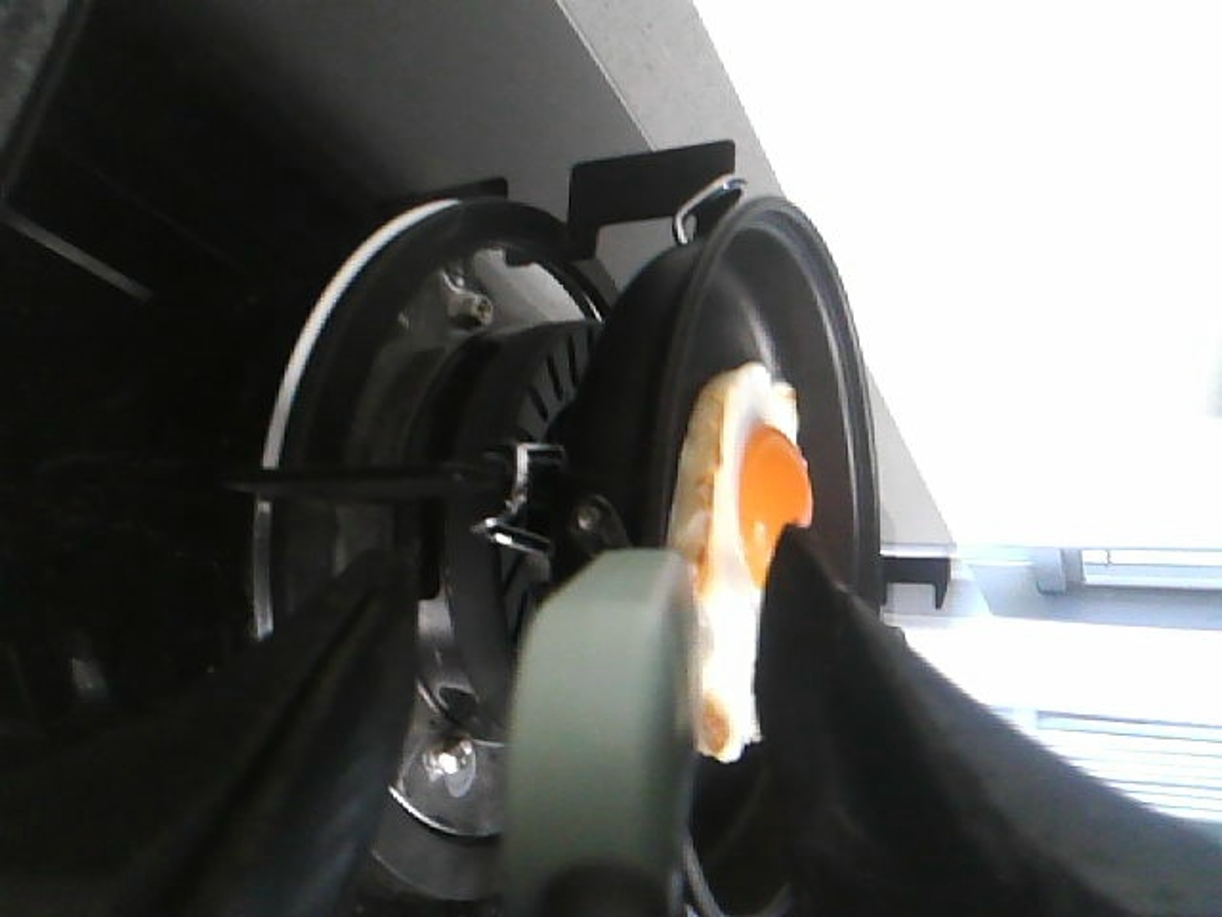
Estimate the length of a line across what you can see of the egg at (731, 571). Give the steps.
Physical size: about 10.2 cm
Edge pixels: (703, 753), (764, 367)
Size in the image = sqrt((764 - 703)^2 + (753 - 367)^2) = 391 px
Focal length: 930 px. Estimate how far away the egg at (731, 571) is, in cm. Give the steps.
Depth = focal length * physical size / size in the image = 930 * 10.2 / 391 = 24.3 cm
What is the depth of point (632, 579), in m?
0.097
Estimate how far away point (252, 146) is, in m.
0.199
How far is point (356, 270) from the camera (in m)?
0.210
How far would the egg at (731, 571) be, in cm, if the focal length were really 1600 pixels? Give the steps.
Depth = focal length * physical size / size in the image = 1600 * 10.2 / 391 = 41.7 cm
